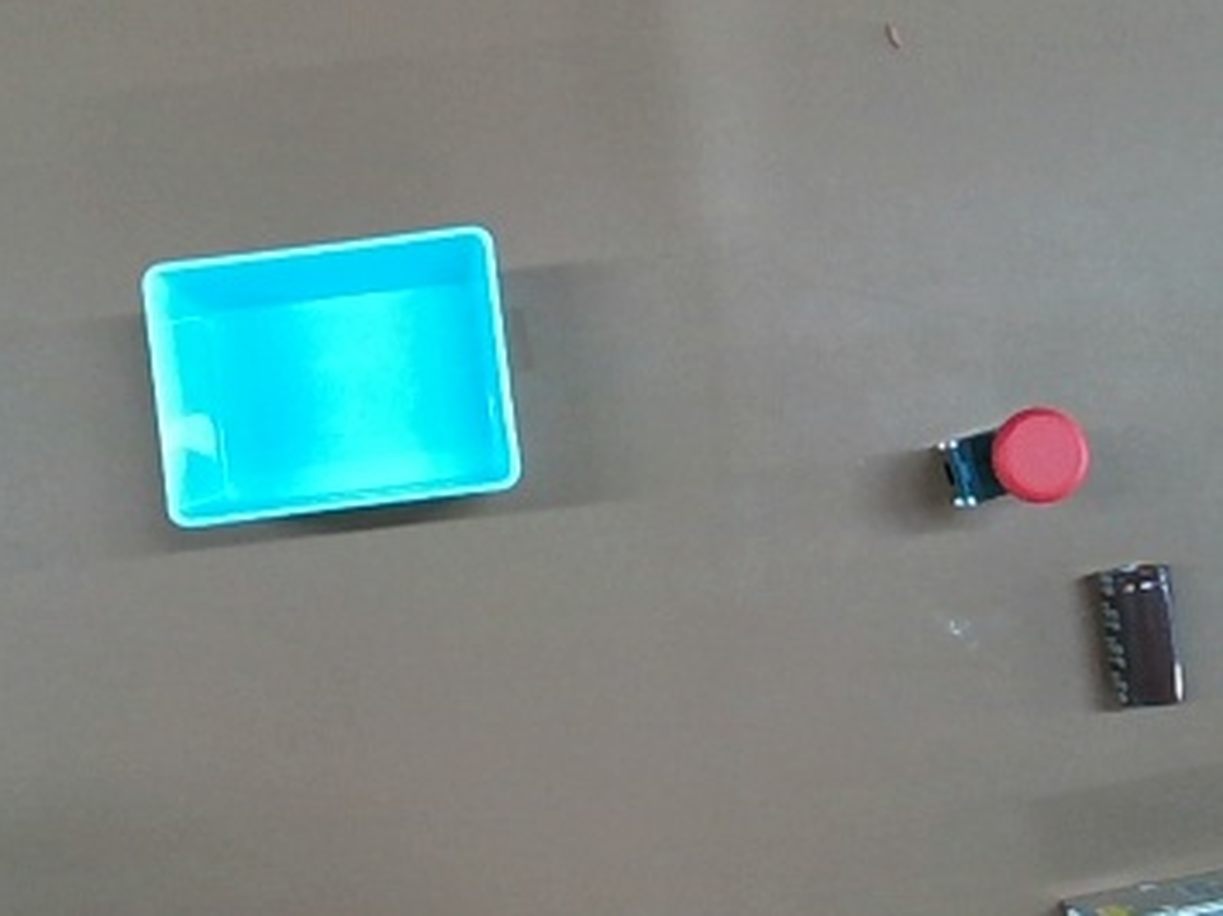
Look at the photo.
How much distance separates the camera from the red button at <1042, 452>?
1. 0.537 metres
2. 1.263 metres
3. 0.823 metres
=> 1
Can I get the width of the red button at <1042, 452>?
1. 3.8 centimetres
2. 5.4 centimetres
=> 1
